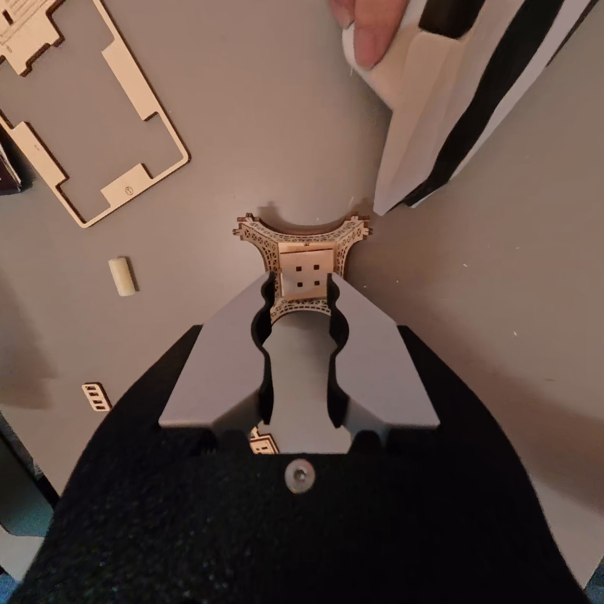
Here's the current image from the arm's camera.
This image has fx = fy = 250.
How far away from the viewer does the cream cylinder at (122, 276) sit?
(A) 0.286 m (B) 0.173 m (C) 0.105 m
(B) 0.173 m

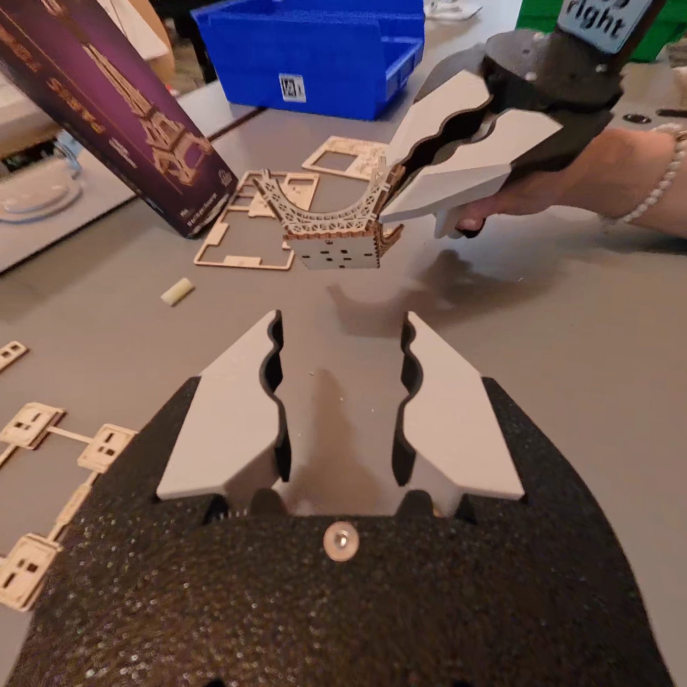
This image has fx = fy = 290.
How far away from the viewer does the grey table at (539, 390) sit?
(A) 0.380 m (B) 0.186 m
(B) 0.186 m

